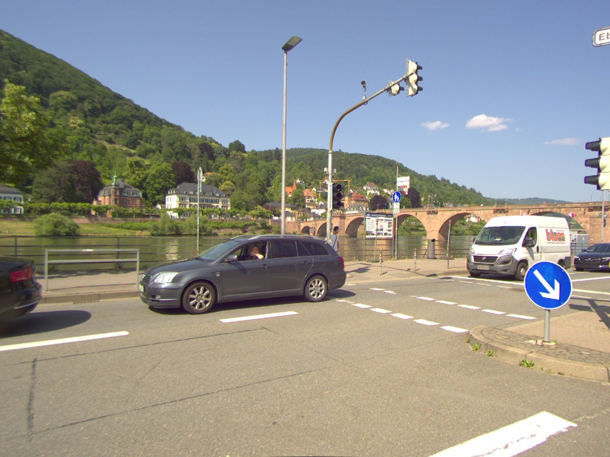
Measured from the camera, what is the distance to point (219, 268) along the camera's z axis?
7.40m

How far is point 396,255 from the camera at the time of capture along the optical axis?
20385 millimetres

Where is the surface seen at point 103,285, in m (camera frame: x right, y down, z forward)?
(-4.95, 1.35, 9.35)

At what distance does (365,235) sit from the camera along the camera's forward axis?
61.8 ft

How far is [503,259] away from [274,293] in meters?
9.53

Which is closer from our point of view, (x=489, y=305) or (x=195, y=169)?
(x=489, y=305)

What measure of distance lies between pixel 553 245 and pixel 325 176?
9906mm

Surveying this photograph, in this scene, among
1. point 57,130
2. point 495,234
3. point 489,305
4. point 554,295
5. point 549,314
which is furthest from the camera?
point 495,234

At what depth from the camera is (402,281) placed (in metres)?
11.9

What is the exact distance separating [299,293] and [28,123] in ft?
26.5

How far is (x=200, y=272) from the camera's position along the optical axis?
7.21 metres

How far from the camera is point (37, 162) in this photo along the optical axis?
11.0 meters

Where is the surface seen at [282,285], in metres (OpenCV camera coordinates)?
(-0.49, 1.20, 8.29)

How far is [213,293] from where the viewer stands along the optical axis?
7.33 m

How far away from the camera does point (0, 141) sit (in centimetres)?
986

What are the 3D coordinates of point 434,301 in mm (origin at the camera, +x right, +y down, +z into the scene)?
(2892, 1575, 8312)

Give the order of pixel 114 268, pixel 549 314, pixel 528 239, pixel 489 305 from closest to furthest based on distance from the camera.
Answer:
1. pixel 549 314
2. pixel 489 305
3. pixel 114 268
4. pixel 528 239

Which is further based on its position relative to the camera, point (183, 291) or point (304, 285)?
point (304, 285)

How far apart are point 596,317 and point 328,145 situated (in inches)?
355

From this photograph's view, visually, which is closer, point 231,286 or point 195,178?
point 231,286

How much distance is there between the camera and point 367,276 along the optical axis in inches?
525

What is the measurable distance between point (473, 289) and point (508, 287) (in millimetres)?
1309

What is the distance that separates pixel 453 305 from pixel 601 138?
3933 millimetres
